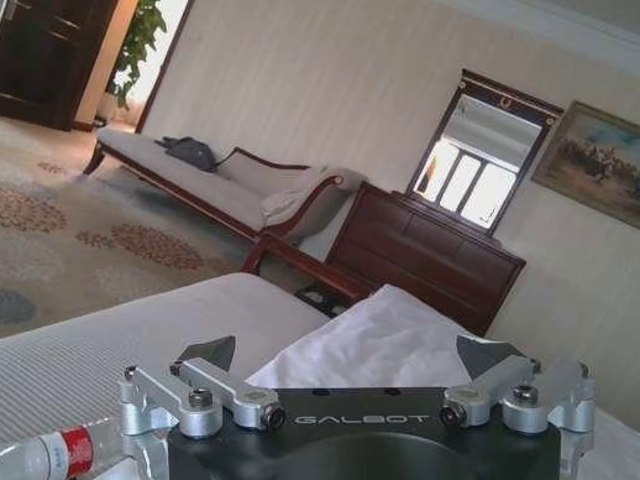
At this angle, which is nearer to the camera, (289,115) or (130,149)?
(130,149)

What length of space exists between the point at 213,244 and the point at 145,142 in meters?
1.00

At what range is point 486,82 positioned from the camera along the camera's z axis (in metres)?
3.38

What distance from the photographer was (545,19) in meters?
3.31

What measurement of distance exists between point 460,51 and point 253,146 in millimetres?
1735

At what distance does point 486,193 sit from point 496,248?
568mm

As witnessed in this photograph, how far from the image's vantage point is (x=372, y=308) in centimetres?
144.2

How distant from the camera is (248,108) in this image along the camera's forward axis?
3.98 metres

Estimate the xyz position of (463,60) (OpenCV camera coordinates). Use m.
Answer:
(1.038, -1.297, 3.486)

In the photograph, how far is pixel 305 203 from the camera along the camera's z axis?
3.11 meters

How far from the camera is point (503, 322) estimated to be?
3.50 m

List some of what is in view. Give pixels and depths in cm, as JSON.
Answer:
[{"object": "plastic bottle", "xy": [27, 463], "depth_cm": 59.6}]

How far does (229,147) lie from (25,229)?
1982 millimetres

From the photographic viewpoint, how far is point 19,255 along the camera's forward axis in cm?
206.7

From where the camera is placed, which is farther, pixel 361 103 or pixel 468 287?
pixel 361 103

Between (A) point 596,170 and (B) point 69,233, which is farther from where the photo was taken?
(A) point 596,170

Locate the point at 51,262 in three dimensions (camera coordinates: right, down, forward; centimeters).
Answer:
(-118.3, 10.1, 213.7)

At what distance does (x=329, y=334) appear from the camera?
45.89 inches
